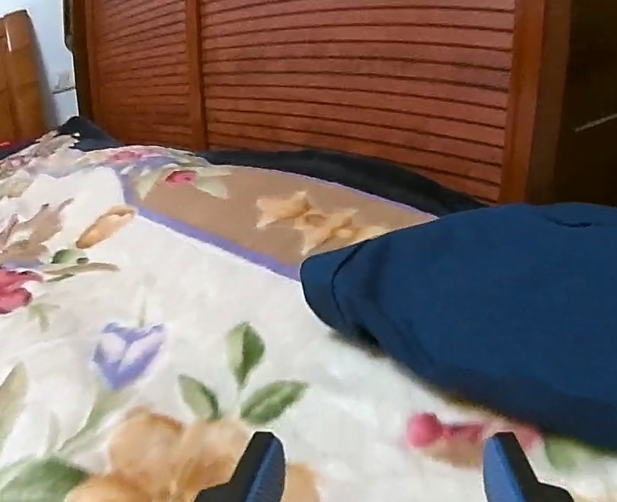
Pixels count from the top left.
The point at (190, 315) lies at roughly 42.9 centimetres from the camera.
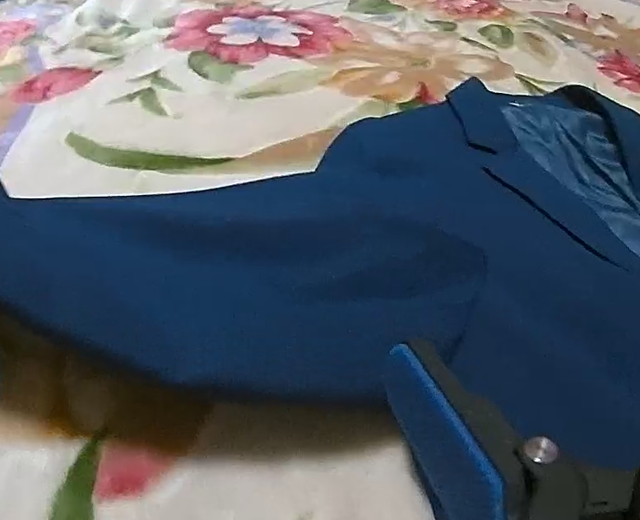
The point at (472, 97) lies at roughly 40.7 centimetres from the camera.
